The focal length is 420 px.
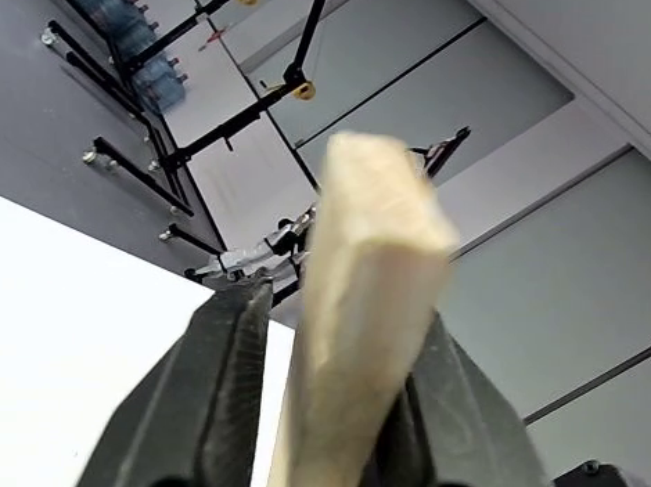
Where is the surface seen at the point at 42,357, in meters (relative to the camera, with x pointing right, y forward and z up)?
(-0.246, 0.366, -0.100)

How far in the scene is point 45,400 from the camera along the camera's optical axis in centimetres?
34.4

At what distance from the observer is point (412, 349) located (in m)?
0.06

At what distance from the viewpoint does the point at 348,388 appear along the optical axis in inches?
2.56

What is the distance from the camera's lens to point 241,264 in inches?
88.86

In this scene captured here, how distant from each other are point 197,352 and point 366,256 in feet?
0.10

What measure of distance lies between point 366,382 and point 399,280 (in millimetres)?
19

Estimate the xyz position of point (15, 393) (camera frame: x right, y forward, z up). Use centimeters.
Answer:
(-24.0, 32.5, -11.7)

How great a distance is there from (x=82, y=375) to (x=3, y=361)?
0.245ft

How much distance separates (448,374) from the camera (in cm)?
6.0

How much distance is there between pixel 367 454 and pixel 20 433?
1.136 feet

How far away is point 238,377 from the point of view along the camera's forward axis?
6.5cm

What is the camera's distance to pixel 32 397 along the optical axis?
335 millimetres

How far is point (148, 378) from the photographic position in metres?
0.07

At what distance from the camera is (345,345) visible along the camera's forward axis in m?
0.06

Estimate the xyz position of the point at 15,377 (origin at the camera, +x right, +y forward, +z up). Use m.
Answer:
(-0.246, 0.333, -0.106)
